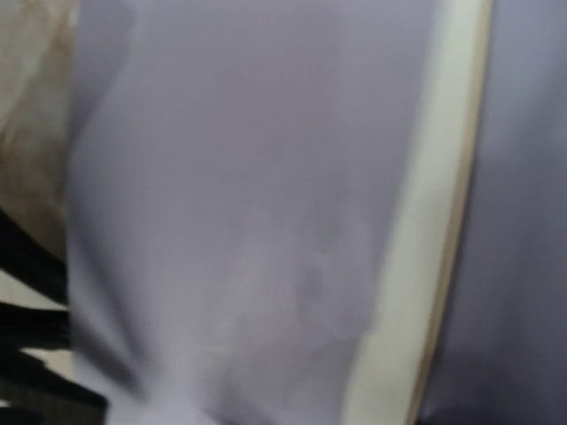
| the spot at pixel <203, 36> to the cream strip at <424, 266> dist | 7.5 centimetres |
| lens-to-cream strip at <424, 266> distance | 8.9 centimetres |
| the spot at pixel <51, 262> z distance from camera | 12.1 centimetres |
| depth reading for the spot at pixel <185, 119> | 11.3 centimetres |
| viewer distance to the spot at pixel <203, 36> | 10.8 centimetres |
